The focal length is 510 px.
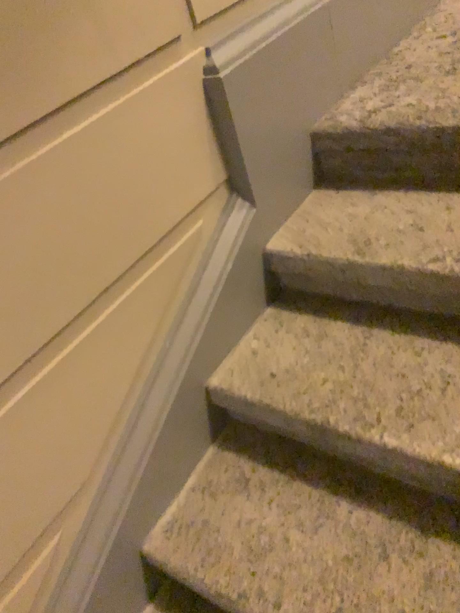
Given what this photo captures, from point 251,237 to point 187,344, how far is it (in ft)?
1.02

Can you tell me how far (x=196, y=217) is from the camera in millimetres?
1152

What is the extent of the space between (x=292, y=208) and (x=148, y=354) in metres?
0.57

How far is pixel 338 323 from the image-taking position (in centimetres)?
122

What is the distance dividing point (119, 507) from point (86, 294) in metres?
0.45

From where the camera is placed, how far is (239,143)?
114cm

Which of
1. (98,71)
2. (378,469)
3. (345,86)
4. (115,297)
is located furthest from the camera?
(345,86)

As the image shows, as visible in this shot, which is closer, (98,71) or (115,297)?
(98,71)

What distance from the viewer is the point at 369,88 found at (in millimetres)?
1469

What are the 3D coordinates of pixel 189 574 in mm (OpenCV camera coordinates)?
(-79, 548, 1026)

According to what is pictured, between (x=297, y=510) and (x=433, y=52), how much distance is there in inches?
54.4

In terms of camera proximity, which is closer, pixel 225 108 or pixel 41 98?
pixel 41 98

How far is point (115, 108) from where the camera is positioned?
3.02 feet

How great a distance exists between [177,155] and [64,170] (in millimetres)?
280

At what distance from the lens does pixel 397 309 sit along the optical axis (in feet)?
3.90

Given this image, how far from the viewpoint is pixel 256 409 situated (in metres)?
1.12

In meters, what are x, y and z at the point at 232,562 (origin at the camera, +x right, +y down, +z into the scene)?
(0.01, 0.51, 1.00)

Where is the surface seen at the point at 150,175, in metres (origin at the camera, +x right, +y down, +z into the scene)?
(-0.15, -0.25, 1.01)

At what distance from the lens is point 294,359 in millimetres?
1164

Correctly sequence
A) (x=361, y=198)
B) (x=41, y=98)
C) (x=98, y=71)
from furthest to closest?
(x=361, y=198), (x=98, y=71), (x=41, y=98)

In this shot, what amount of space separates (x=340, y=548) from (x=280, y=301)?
1.98 ft

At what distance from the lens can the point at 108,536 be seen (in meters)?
1.03
